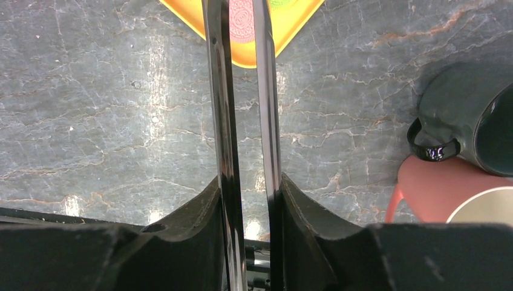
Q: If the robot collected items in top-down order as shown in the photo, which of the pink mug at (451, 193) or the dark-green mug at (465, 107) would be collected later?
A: the pink mug
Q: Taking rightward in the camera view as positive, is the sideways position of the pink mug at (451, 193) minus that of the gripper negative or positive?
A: positive
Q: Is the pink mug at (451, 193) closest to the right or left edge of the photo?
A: right
